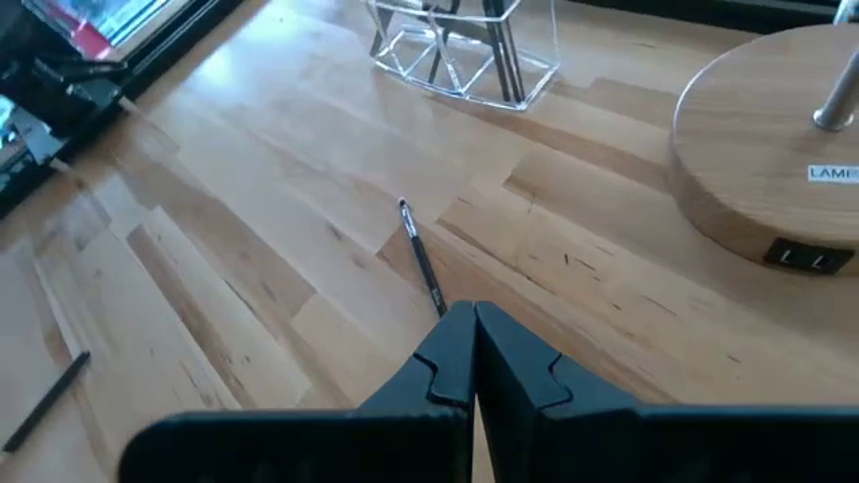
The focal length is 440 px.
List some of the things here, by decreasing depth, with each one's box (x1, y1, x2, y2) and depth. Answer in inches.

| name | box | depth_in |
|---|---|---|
| black pencil | [0, 352, 90, 463] | 13.7 |
| clear wire holder | [364, 0, 560, 111] | 12.2 |
| black pencil | [483, 0, 510, 102] | 11.7 |
| black pencil | [399, 199, 447, 317] | 11.3 |
| round wooden lamp base | [670, 24, 859, 275] | 8.6 |

